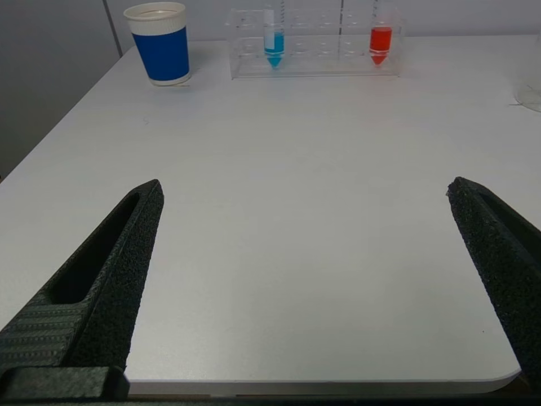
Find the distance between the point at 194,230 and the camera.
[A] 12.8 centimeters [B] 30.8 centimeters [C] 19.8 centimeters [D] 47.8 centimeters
[B]
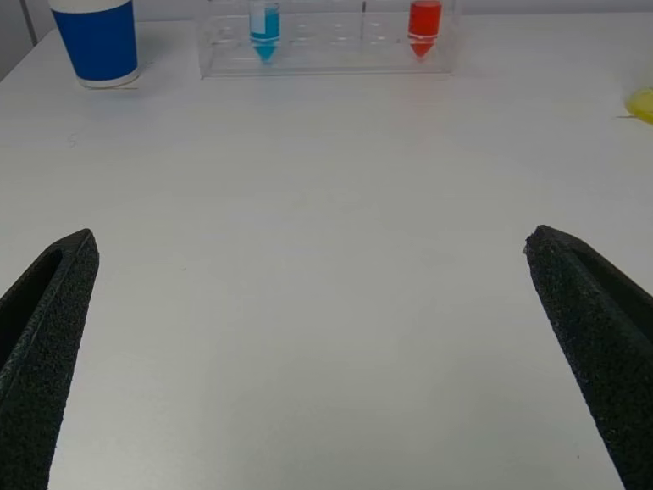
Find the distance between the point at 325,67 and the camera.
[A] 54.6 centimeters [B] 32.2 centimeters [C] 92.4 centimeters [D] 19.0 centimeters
[A]
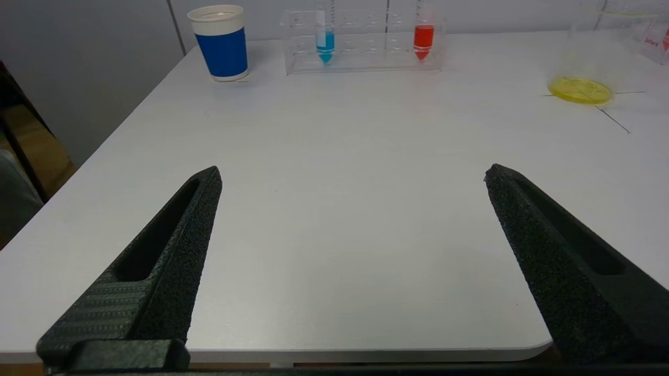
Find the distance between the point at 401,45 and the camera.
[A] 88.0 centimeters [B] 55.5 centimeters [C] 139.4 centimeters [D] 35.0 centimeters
[B]
